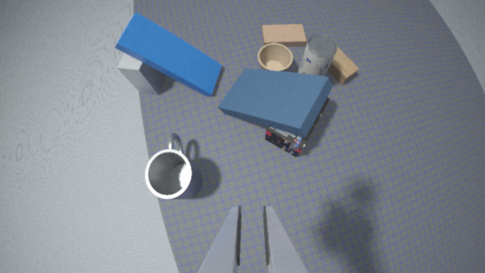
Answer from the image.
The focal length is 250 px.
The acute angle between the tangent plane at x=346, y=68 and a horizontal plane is 0 degrees.
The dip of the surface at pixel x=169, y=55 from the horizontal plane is 46 degrees.
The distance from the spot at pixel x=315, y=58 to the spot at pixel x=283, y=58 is 5.0 in.
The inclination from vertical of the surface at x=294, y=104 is 55 degrees.
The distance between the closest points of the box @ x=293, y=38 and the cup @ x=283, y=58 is 1.4 in.
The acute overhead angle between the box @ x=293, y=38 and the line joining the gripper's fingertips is 5 degrees.
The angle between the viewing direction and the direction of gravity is 17 degrees.
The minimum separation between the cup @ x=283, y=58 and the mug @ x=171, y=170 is 8.2 in.
